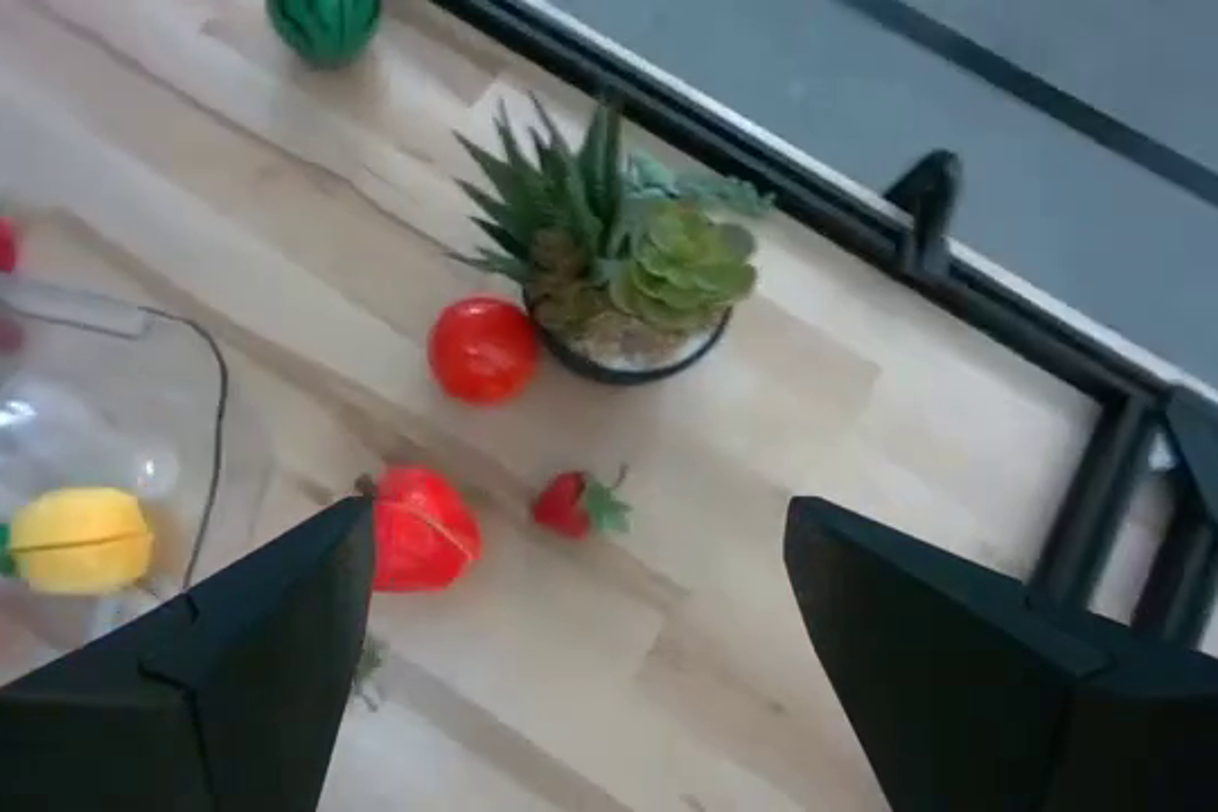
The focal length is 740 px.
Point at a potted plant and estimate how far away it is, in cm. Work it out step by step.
Position in the image: (632, 269)
Opposite edges: (486, 176), (729, 318)
Apparent size = sqrt((729 - 486)^2 + (318 - 176)^2) = 281 px
True size: about 12.7 cm
Distance = focal length * true size / apparent size = 740 * 12.7 / 281 = 33.4 cm
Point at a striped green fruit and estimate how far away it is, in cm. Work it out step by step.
Position in the image: (332, 46)
Opposite edges: (278, 33), (373, 33)
Apparent size = 373 - 278 = 95 px
True size: about 5.1 cm
Distance = focal length * true size / apparent size = 740 * 5.1 / 95 = 39.7 cm
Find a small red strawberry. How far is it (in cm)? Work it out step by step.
Position in the image: (576, 506)
Opposite edges: (530, 508), (620, 501)
Apparent size = sqrt((620 - 530)^2 + (508 - 501)^2) = 90 px
True size: about 4.5 cm
Distance = focal length * true size / apparent size = 740 * 4.5 / 90 = 37.0 cm
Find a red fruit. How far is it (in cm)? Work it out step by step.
Position in the image: (481, 337)
Opposite edges: (429, 350), (537, 350)
Apparent size = 537 - 429 = 108 px
True size: about 5.3 cm
Distance = focal length * true size / apparent size = 740 * 5.3 / 108 = 36.3 cm
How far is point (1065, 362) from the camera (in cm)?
40.3
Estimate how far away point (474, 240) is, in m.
0.410
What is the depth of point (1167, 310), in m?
1.389
